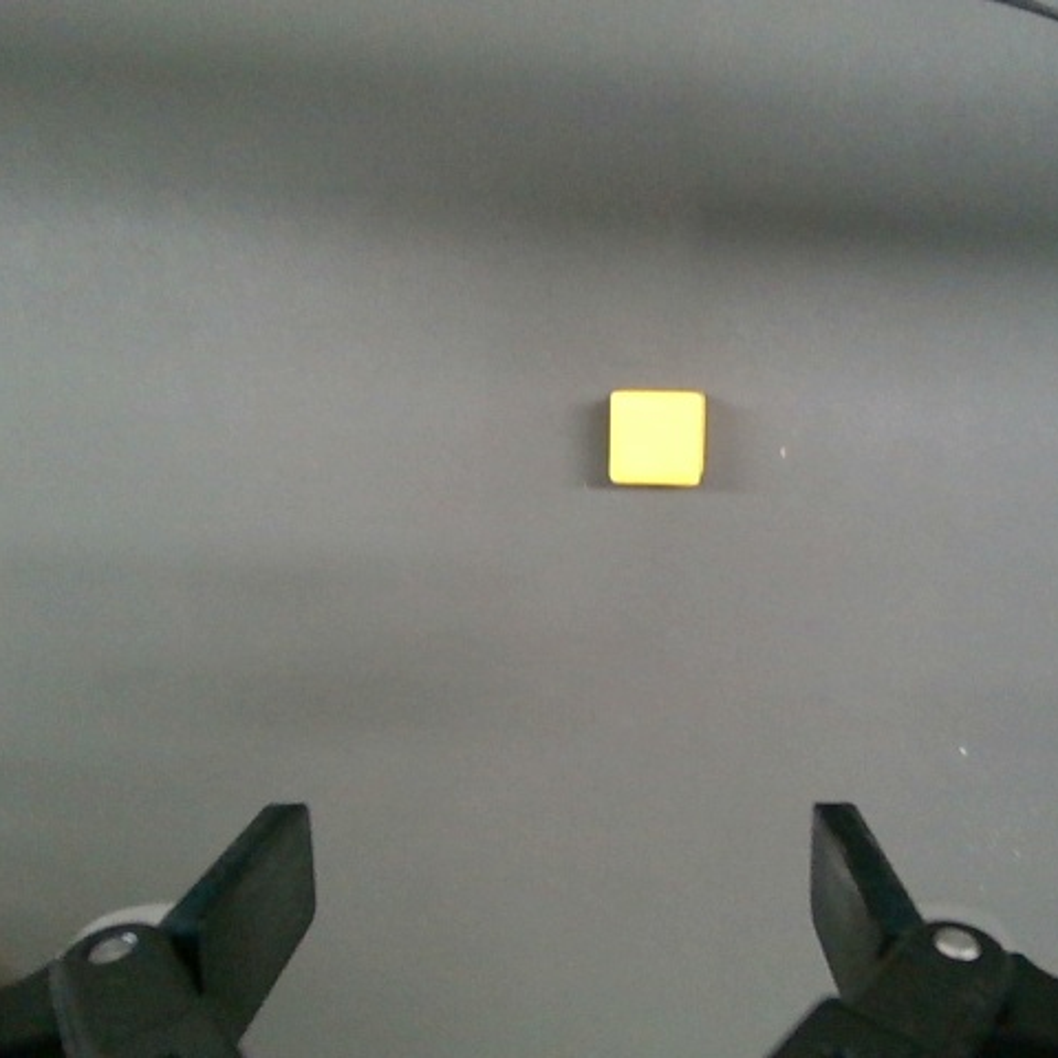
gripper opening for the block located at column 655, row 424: 5 centimeters
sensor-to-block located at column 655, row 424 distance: 47 centimeters
